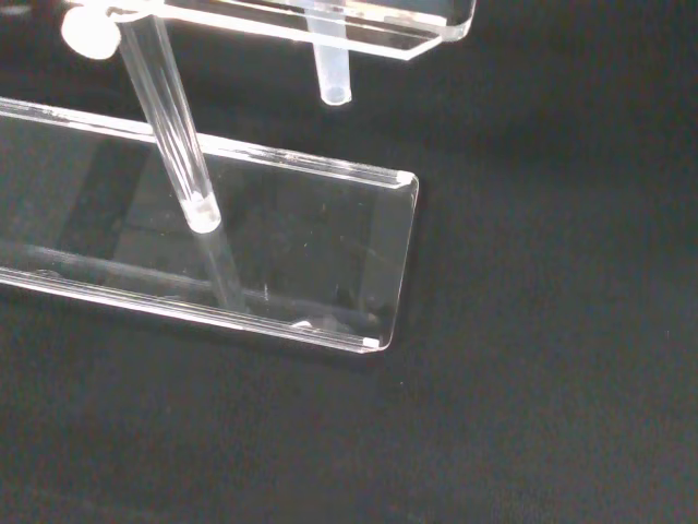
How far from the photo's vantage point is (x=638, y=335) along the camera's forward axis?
312 mm

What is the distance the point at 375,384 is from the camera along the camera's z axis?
11.66 inches

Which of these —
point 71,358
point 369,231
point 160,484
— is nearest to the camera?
point 160,484

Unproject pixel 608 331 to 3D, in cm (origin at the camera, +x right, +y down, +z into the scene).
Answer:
(11.9, 3.2, 31.3)

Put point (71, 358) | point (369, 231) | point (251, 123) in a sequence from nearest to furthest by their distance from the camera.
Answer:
point (71, 358), point (369, 231), point (251, 123)

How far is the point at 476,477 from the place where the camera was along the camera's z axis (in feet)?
0.923

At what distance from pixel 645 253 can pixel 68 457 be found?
0.280m

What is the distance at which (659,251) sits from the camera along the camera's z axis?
332 millimetres

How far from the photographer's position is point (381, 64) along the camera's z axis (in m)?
0.377

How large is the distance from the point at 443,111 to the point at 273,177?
0.101m

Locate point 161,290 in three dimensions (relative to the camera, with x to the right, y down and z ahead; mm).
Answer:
(-88, 13, 309)

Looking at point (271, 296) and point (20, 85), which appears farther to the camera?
point (20, 85)

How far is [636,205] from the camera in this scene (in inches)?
13.51

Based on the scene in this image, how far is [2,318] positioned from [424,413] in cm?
19.3

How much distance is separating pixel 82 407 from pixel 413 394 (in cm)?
14.3

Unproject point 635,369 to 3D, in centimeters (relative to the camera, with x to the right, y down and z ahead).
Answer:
(12.8, 4.8, 30.5)

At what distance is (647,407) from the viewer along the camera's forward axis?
29.8 centimetres

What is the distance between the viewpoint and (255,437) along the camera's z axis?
0.284m

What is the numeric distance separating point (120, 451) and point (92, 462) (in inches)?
0.46

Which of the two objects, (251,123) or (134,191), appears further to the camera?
(251,123)

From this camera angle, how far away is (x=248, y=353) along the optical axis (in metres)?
0.300

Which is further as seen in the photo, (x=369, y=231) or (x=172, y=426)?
(x=369, y=231)

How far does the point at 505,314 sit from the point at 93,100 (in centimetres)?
24.1
